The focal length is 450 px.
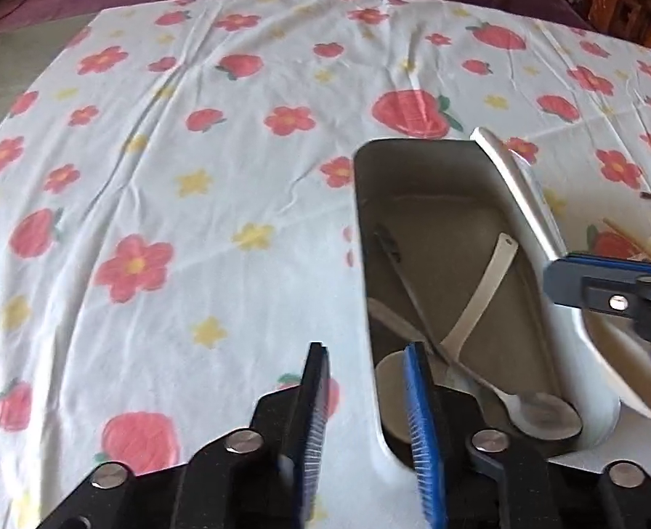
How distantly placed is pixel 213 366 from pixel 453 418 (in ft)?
0.609

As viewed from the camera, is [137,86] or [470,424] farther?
[137,86]

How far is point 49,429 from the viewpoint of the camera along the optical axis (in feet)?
0.718

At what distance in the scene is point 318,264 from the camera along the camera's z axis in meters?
0.292

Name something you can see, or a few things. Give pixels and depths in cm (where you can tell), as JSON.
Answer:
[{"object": "large cream rice paddle", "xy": [520, 195]}, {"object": "grey metal tray", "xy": [406, 163], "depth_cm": 29.9}]

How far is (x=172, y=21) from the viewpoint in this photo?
0.522 m

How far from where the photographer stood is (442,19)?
0.531m

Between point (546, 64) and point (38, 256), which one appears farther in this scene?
point (546, 64)

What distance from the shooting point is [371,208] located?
1.042 ft

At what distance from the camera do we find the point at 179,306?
0.272 metres

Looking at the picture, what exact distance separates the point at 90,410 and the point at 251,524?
0.675 ft

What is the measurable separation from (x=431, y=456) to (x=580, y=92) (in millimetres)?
518

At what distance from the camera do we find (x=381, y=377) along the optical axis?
0.715ft

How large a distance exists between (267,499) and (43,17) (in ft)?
4.217

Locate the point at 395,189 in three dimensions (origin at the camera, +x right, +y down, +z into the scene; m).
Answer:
(0.050, -0.054, 0.318)

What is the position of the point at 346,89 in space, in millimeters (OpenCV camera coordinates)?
(19, -171, 414)

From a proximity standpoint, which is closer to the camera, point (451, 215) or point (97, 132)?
point (451, 215)

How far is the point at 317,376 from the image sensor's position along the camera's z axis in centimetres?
10.7
